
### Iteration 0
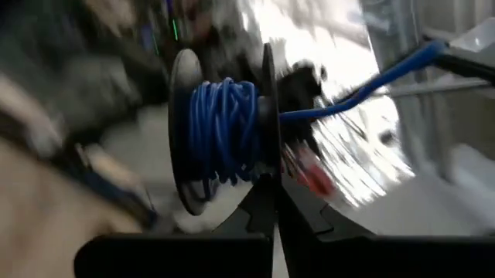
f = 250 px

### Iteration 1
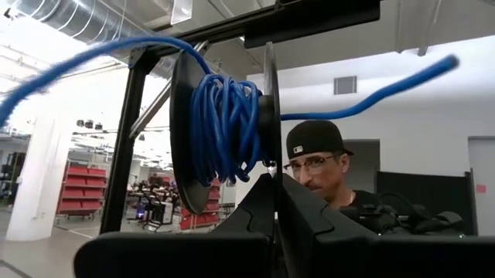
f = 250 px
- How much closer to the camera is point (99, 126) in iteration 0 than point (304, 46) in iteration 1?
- 2.52 metres
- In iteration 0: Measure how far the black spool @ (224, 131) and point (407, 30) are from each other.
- 3.07 metres
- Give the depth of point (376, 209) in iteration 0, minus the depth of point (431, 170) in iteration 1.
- 0.65 metres
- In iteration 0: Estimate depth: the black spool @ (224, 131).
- 0.10 metres
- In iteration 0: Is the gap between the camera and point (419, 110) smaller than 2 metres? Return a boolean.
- false
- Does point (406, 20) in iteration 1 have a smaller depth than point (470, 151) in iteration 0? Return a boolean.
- true
